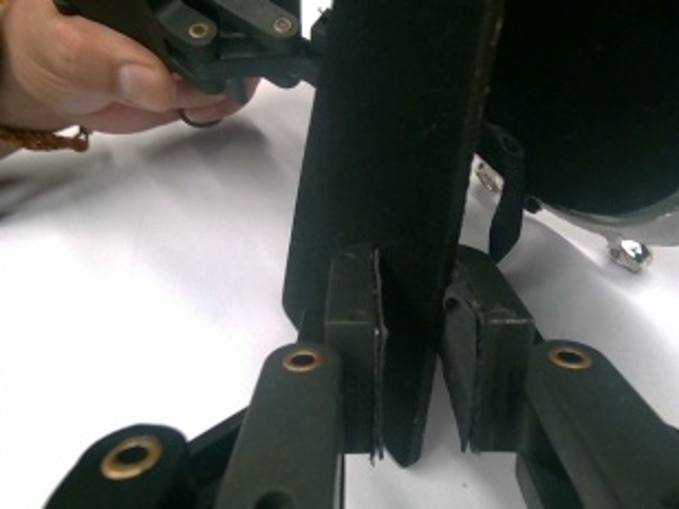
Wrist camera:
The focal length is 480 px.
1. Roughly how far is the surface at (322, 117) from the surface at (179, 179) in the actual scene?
5.3 in
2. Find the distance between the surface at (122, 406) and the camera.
6.5 in
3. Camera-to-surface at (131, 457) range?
2.3 in
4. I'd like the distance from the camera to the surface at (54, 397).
6.9 in
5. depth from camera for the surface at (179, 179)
9.4 in
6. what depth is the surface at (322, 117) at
4.9 in
